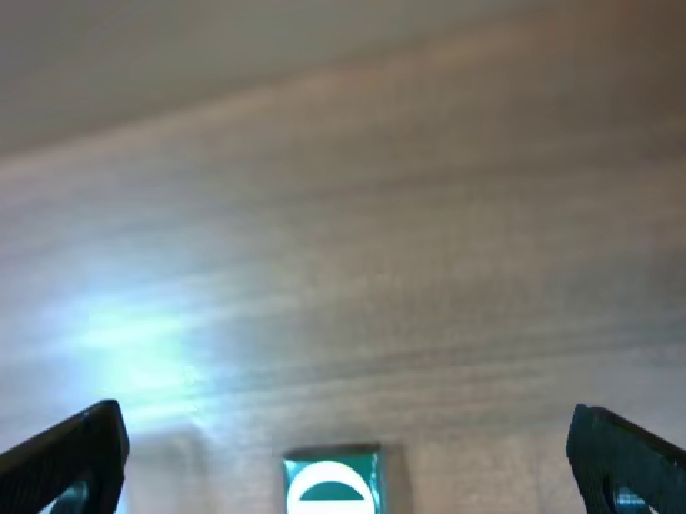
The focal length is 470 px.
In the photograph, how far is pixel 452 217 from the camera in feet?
1.085

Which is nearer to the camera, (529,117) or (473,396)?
(473,396)

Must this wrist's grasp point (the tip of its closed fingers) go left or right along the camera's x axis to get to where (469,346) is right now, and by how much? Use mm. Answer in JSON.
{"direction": "right", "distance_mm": 84}

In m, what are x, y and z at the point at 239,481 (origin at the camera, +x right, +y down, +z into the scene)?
(-0.074, 0.162, 0.335)

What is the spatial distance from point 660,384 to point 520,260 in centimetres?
11.6

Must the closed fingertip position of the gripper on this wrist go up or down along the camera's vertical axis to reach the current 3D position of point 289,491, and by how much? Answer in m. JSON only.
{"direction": "down", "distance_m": 0.118}

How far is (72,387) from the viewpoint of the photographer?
0.375 meters

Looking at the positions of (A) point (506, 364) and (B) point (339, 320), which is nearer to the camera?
(A) point (506, 364)

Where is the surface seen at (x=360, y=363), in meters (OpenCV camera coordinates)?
(0.013, 0.075, 0.329)

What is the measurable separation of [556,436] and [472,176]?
18.4 centimetres

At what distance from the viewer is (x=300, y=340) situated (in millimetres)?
341

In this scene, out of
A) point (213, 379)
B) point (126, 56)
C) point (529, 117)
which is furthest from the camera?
point (126, 56)

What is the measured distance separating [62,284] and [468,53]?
0.376 m

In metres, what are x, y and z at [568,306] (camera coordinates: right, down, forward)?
(0.151, 0.033, 0.305)

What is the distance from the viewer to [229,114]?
382mm

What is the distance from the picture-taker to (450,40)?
0.351 m

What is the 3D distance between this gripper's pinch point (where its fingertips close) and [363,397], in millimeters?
239

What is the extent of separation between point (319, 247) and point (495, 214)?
0.129m

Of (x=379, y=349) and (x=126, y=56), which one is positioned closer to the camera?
(x=379, y=349)

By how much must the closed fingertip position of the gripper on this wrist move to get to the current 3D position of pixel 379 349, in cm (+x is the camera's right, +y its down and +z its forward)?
(2.3, 3.1, 23.3)

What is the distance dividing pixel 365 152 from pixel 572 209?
0.505 feet

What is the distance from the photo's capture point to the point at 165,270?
37.3cm

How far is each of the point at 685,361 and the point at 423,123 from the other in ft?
0.778

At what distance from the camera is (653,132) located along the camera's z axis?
310 mm

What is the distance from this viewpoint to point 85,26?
37.8cm

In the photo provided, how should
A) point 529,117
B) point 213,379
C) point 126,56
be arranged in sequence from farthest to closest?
point 126,56, point 213,379, point 529,117

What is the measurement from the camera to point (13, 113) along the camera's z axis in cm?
41.1
